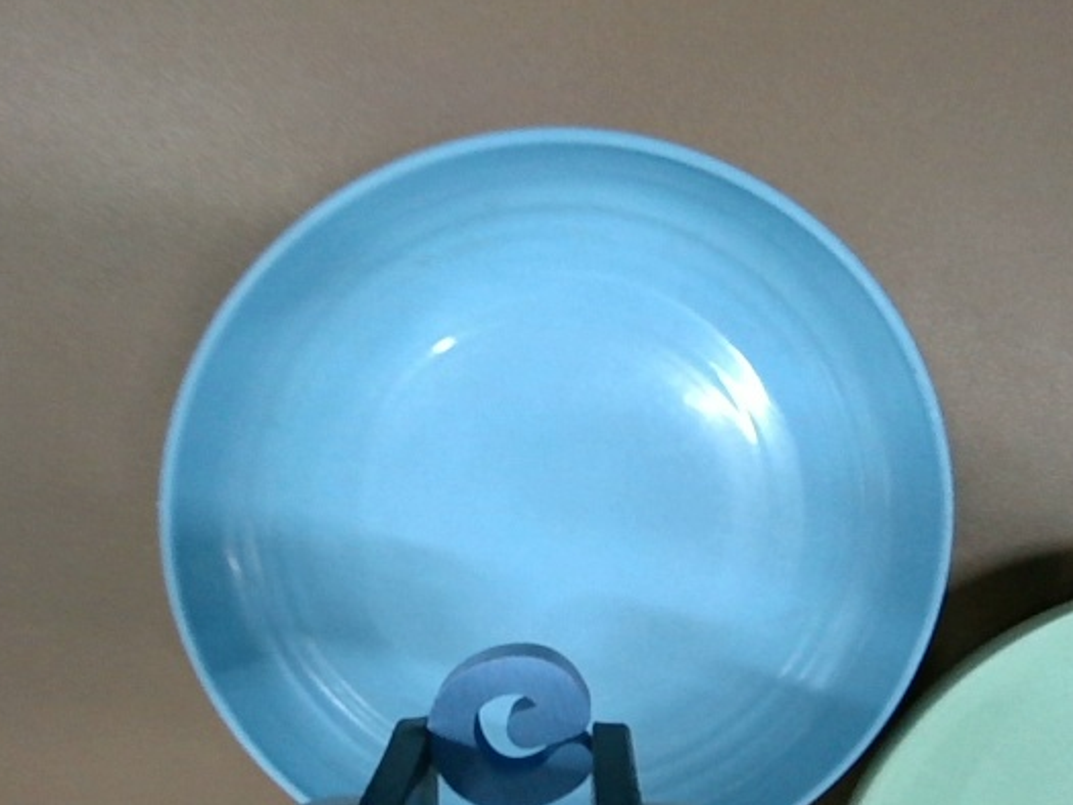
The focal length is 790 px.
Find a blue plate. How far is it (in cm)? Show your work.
Location: (309, 358)
Opposite edges: (169, 433), (951, 522)
Span in pixels = √((951 - 169)² + (522 - 433)²) = 787 px
Actual span ≈ 18.9 cm
Depth = focal length × actual span / span in pixels = 790 × 18.9 / 787 = 19.0 cm
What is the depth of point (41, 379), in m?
0.208
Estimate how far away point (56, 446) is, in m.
0.212
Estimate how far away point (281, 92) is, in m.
0.195
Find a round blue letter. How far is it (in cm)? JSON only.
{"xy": [511, 724], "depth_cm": 14.9}
